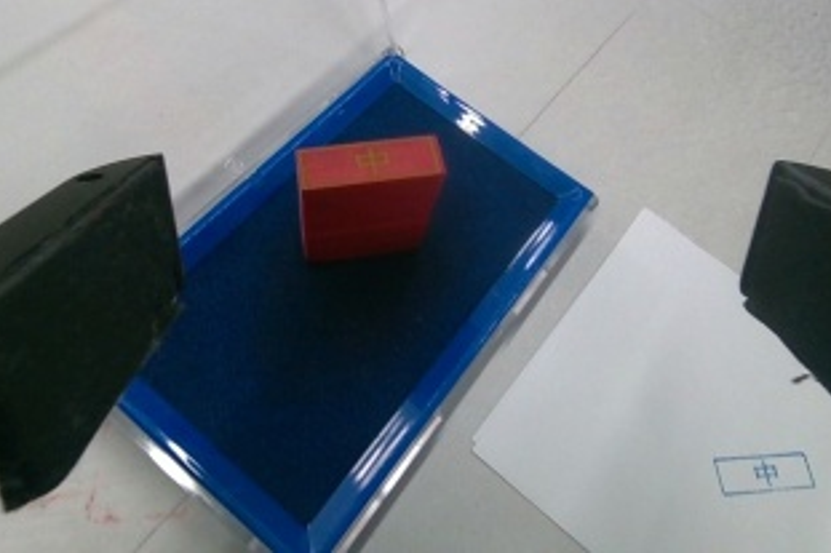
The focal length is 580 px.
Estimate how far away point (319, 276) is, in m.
0.160
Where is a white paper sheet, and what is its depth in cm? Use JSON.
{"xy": [658, 420], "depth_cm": 17.0}
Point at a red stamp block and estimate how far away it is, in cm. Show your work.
Position in the image: (372, 193)
Endpoints: (300, 206), (438, 191)
Size in the image = sqrt((438 - 300)**2 + (206 - 191)**2) = 139 px
Real size ~ 3.2 cm
Depth = focal length * real size / size in the image = 580 * 3.2 / 139 = 13.4 cm
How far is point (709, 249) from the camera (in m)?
0.199
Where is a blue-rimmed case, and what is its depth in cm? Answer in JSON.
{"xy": [514, 273], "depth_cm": 16.8}
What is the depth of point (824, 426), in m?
0.177
